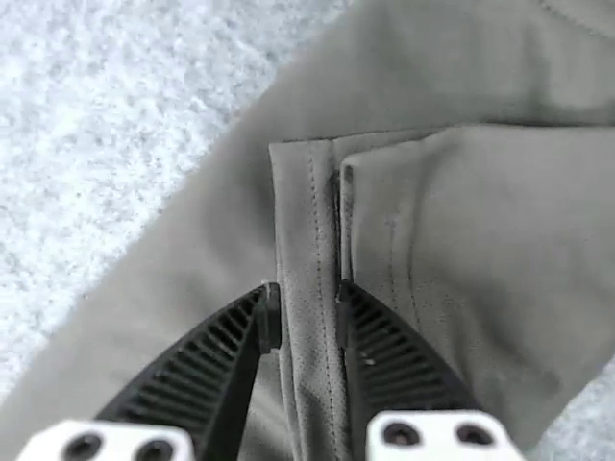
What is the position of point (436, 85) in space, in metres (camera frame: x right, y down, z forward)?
(0.043, -0.043, 0.135)

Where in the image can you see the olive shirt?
(461, 241)

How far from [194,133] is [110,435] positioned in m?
0.105

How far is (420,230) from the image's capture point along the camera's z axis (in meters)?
0.138

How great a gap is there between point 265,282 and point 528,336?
0.086m

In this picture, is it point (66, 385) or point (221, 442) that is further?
point (66, 385)

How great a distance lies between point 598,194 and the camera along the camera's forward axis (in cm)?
13.0

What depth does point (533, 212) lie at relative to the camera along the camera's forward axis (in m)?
0.134

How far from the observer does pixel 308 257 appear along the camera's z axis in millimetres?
137

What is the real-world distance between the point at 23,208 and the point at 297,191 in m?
0.106

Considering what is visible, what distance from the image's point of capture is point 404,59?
13.5cm

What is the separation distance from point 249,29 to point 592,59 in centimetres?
10.6

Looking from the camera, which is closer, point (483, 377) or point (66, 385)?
point (483, 377)

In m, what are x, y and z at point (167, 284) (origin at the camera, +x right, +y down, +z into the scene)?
(-0.045, 0.021, 0.153)

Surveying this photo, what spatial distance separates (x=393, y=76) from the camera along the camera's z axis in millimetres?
136

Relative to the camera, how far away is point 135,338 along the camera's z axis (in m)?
0.158

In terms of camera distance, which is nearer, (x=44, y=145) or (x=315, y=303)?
(x=315, y=303)

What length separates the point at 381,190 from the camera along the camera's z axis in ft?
0.442
